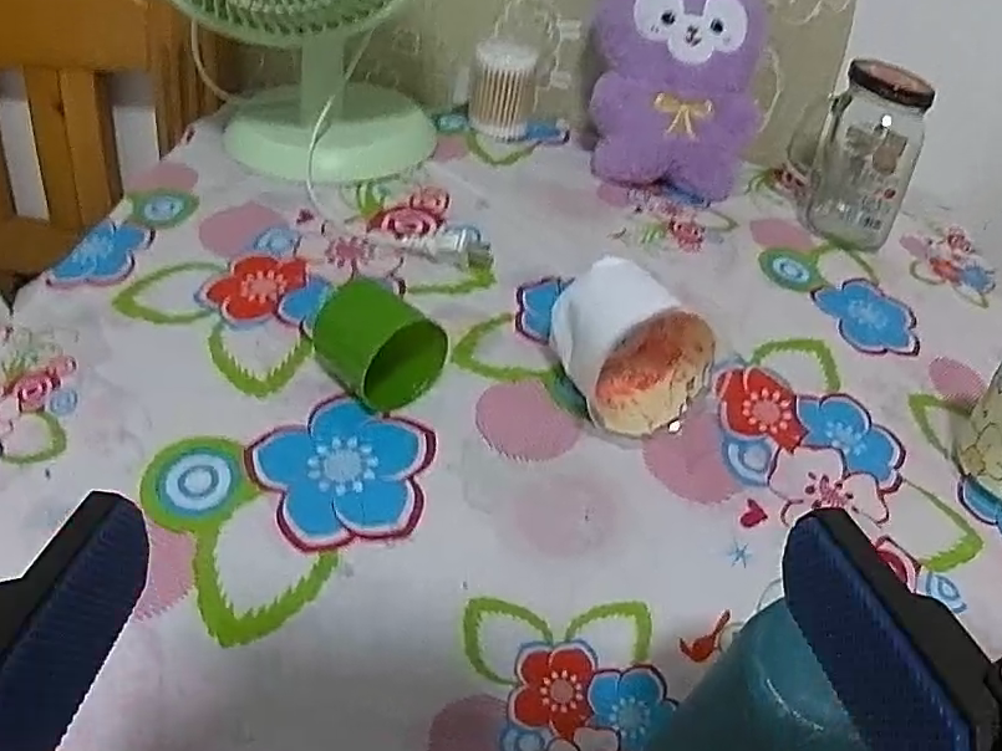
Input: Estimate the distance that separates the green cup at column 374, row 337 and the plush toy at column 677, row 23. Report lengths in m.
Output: approximately 0.368 metres
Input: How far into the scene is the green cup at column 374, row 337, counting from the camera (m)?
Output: approximately 0.350 metres
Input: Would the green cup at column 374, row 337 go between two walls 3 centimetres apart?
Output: nope
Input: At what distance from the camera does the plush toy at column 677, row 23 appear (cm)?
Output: approximately 55.3 centimetres
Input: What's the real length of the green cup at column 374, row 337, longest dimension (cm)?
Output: approximately 7.1 centimetres
